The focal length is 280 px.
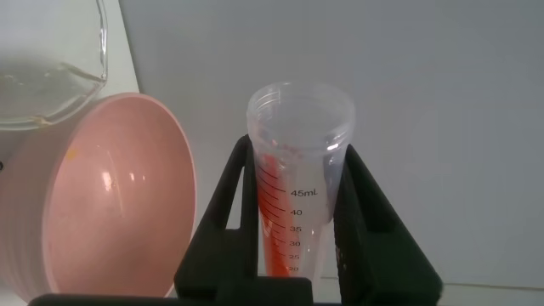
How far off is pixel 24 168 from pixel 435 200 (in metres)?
0.339

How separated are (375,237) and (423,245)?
292 millimetres

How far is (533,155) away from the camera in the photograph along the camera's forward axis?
0.262 meters

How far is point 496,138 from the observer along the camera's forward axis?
0.261 m

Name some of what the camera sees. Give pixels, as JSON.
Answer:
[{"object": "tube", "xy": [299, 178]}]

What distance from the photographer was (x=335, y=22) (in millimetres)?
244

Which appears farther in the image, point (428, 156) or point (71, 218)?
point (428, 156)

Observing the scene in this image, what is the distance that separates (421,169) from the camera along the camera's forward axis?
282mm

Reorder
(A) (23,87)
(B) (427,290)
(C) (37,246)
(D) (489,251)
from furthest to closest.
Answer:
(D) (489,251) → (A) (23,87) → (C) (37,246) → (B) (427,290)

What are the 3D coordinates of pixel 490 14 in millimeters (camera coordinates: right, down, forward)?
(182, -117, 226)

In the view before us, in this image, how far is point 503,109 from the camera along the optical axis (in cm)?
25.0

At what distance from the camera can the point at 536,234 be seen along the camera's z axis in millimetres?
293

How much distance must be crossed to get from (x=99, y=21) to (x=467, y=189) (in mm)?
392

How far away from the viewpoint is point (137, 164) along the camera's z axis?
0.242 meters

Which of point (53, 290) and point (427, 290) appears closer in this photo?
point (427, 290)

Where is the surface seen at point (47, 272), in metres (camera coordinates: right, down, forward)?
(-0.093, 0.048, 0.113)

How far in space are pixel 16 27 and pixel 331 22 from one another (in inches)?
9.11

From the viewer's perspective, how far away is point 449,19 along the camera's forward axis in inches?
9.09
